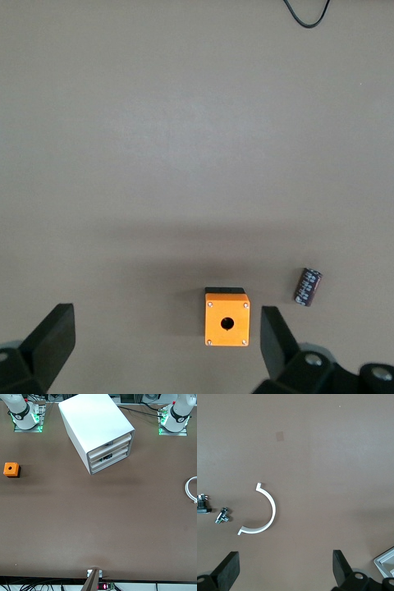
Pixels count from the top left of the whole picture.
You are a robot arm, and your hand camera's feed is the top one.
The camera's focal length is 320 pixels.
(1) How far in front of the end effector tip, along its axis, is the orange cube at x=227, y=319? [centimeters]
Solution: About 35.5 cm, forward only.
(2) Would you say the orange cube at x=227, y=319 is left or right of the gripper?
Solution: right
